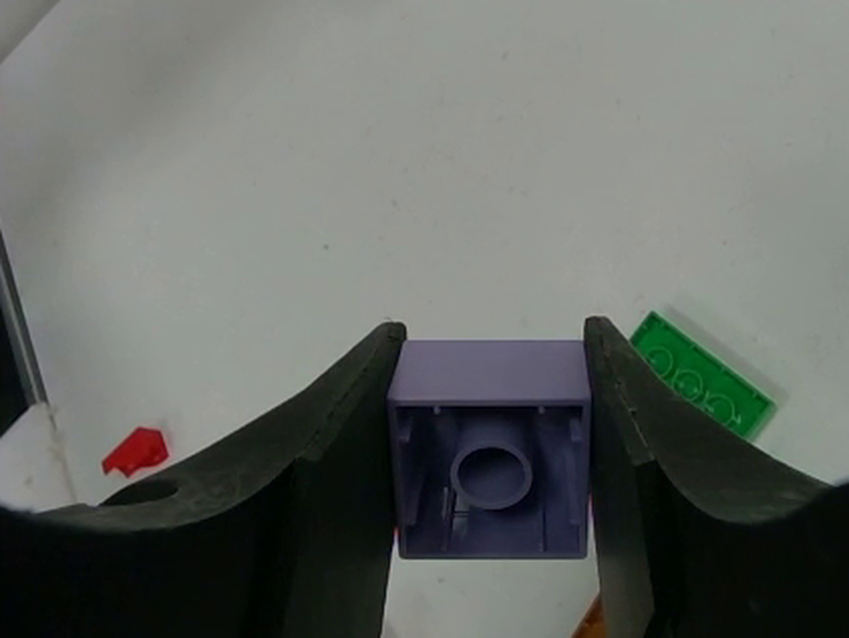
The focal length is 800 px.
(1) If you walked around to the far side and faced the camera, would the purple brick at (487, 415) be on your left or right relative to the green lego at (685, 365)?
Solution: right
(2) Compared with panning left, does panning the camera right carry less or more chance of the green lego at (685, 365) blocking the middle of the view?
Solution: more
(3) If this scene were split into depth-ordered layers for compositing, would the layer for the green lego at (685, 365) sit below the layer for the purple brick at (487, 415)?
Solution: yes
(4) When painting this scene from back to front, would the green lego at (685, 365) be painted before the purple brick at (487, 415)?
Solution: yes
